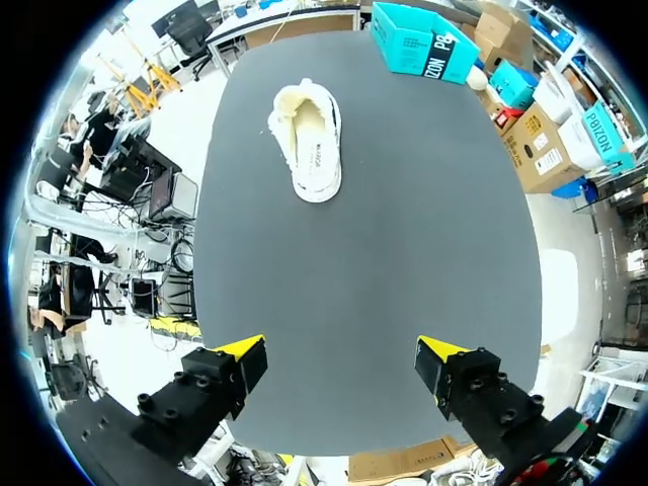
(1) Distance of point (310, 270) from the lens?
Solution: 32.1 centimetres
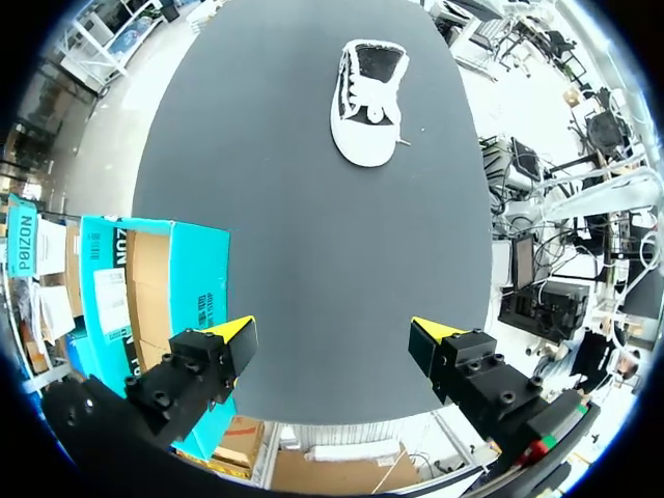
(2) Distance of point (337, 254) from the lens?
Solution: 31.4 centimetres
